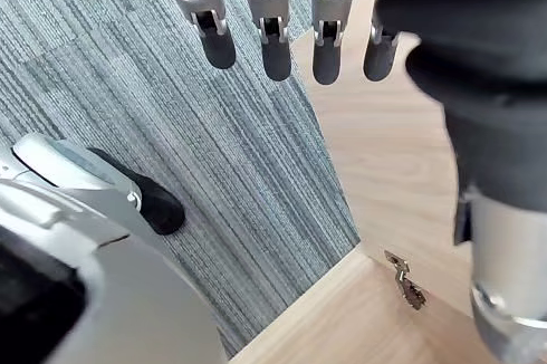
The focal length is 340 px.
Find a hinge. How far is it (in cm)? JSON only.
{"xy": [411, 290], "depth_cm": 56.2}
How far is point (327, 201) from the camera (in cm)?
68.8
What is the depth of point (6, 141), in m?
0.478
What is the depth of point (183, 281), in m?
0.174
